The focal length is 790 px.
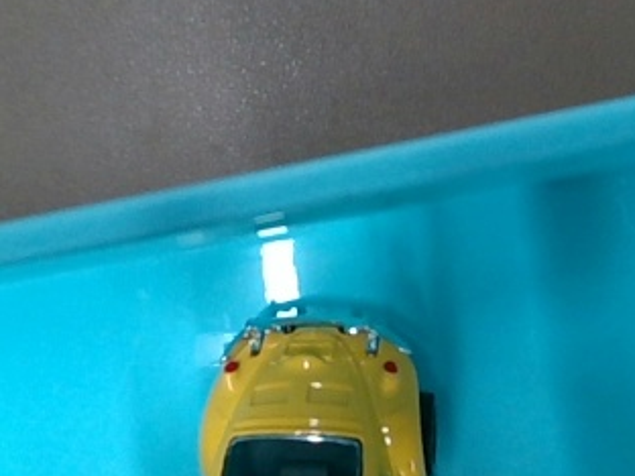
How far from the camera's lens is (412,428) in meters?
0.148

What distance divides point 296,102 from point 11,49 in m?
0.058

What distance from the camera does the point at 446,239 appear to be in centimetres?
16.1

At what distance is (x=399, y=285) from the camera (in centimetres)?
16.4

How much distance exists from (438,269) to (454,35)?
0.154ft

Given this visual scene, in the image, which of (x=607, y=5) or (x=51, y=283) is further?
(x=51, y=283)

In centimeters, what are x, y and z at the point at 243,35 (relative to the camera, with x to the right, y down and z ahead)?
(-1.4, -4.0, 15.6)

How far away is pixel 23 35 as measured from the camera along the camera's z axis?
0.161 m

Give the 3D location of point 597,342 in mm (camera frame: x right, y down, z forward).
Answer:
(58, 22, 159)

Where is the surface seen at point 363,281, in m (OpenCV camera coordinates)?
(0.010, 0.009, 0.165)

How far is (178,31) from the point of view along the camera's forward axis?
6.21 inches

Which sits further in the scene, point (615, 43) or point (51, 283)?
point (51, 283)

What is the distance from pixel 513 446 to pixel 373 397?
3.7cm

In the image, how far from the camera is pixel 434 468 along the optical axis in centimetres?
16.5

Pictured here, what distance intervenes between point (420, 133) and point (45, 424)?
10.1cm

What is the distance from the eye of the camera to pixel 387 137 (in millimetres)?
155

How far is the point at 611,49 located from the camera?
14.9cm

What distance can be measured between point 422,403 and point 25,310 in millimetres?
86

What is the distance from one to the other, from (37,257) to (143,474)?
0.051 meters

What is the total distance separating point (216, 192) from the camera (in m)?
0.161
